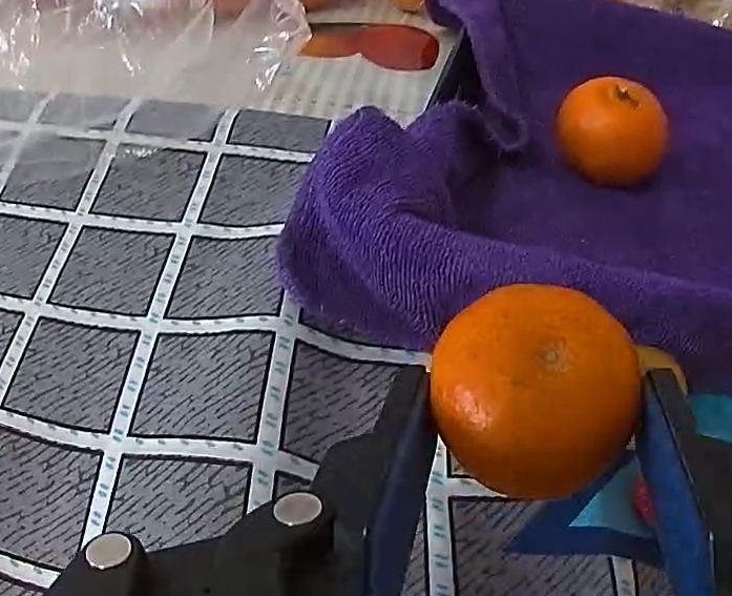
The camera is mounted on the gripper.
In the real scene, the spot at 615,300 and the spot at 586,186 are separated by 85 millimeters, point to point.
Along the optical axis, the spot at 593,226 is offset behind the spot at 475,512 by 63 millimeters.
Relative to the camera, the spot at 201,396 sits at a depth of 164 millimeters.
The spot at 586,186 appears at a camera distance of 222 millimeters.
